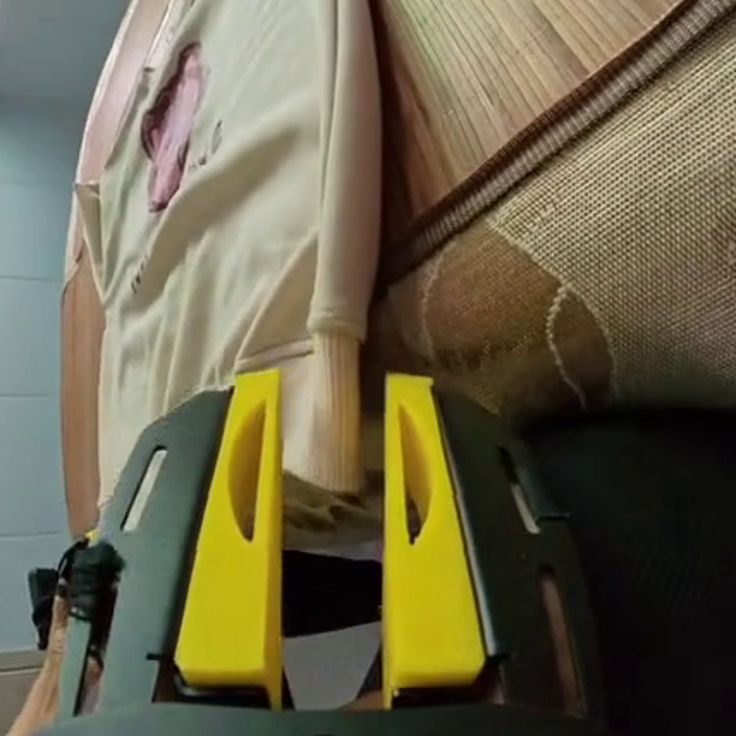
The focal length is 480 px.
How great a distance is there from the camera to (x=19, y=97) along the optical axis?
1.695m

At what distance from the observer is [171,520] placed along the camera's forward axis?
0.076 m

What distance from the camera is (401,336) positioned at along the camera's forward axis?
0.569ft

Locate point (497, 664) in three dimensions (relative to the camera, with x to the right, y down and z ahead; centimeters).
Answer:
(1.9, 4.2, 5.9)

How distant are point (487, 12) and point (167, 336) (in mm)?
320

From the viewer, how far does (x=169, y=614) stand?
0.061m

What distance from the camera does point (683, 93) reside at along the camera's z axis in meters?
0.094

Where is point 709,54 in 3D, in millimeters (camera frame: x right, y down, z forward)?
(84, -77, 87)

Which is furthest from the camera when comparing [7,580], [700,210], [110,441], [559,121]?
[7,580]

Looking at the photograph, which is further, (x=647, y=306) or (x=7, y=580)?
(x=7, y=580)

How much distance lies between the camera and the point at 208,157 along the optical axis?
0.340m

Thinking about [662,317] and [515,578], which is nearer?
[515,578]

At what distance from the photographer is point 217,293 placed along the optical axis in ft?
0.962

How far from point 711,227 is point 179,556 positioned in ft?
0.445

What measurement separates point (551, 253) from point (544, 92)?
49 mm

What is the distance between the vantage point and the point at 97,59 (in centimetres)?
163.2

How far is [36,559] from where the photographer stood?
4.565 feet

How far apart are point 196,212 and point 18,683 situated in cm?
177.4

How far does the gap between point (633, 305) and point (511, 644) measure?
96 millimetres

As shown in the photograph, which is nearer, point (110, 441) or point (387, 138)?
point (387, 138)

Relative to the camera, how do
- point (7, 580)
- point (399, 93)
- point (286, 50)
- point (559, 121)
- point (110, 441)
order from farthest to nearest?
1. point (7, 580)
2. point (110, 441)
3. point (286, 50)
4. point (399, 93)
5. point (559, 121)

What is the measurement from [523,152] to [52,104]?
8.452ft

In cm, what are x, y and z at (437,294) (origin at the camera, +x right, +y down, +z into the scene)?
(2.4, -2.5, 16.0)
